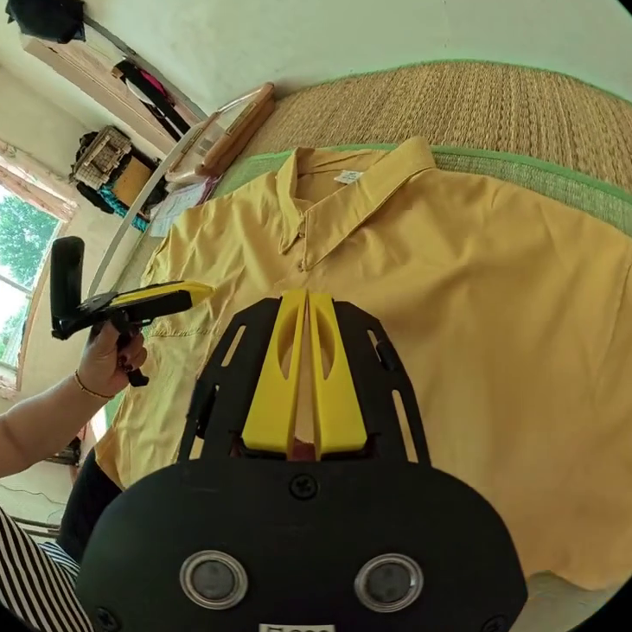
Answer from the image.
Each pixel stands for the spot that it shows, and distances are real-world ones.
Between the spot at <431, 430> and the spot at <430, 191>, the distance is 25.9cm.
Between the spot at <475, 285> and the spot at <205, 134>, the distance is 120.2cm.
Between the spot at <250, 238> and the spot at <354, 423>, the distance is 41.6cm.
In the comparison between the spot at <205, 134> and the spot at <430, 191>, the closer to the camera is the spot at <430, 191>.
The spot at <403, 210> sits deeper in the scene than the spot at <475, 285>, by 7.0cm.
